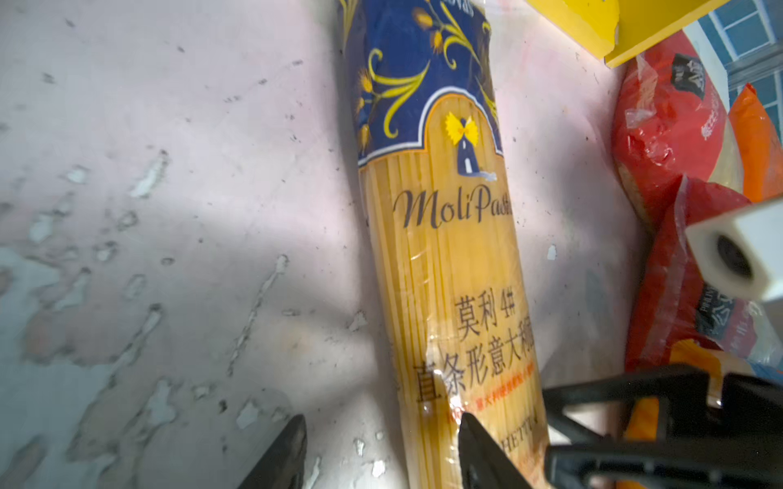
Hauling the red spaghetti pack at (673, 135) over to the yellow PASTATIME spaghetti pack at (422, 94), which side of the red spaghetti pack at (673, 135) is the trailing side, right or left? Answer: right
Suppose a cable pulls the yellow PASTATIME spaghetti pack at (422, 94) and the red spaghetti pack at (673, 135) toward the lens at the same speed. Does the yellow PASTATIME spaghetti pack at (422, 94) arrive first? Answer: yes
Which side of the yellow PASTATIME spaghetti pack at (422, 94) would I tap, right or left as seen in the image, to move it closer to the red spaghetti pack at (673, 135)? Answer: left
